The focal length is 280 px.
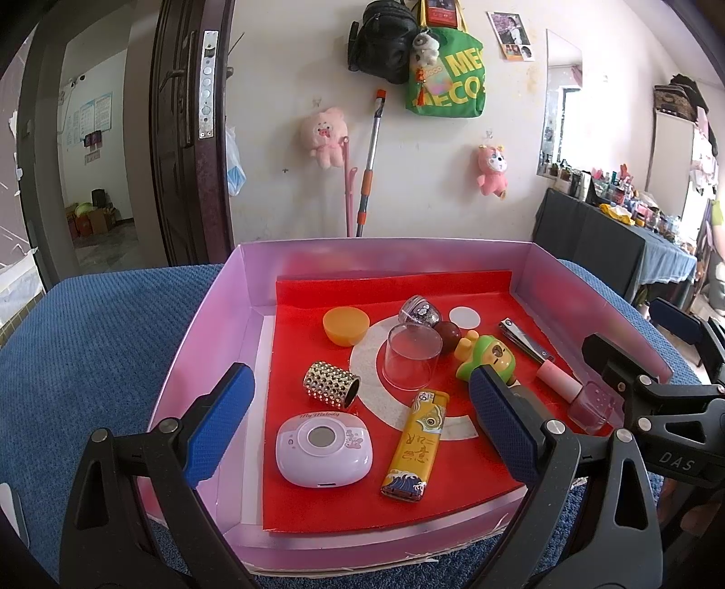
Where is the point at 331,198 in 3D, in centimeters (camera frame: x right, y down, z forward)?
(-12.2, -38.0, 113.2)

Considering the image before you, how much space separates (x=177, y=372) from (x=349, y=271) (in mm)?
176

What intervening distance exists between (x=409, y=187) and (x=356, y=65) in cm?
56.9

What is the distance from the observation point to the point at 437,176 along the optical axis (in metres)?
1.115

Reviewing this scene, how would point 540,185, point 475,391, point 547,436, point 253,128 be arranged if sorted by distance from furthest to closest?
point 540,185, point 253,128, point 475,391, point 547,436

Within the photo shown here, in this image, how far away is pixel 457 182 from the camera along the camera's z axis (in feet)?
3.732

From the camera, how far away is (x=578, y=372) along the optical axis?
0.628 ft

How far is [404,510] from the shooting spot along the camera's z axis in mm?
111

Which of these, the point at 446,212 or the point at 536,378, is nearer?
the point at 536,378

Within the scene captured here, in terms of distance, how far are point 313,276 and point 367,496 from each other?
187 mm

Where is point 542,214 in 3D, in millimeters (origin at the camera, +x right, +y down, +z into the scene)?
(971, -397, 1222)

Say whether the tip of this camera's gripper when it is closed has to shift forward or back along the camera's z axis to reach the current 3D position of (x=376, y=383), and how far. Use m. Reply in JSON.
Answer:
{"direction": "forward", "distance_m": 0.063}

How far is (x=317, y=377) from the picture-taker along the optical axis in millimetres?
168

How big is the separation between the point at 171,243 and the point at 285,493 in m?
1.234

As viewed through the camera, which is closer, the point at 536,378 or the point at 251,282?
the point at 536,378

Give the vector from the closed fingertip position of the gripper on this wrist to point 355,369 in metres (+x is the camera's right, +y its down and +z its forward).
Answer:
(-0.003, 0.025, 0.073)

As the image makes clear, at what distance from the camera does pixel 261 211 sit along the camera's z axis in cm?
113.2

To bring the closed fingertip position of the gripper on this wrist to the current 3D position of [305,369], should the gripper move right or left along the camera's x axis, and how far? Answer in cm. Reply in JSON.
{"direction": "left", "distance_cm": 4.0}

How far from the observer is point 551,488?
0.041 metres

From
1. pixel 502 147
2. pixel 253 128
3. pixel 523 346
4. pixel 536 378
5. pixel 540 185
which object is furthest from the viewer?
pixel 540 185

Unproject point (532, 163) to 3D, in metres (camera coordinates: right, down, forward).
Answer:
(0.869, -0.633, 1.115)

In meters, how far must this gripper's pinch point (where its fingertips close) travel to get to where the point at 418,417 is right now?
0.062

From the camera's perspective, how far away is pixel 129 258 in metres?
2.045

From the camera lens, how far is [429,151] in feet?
3.457

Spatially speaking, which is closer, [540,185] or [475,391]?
[475,391]

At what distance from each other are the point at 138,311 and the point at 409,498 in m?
0.312

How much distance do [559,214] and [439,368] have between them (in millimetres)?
1363
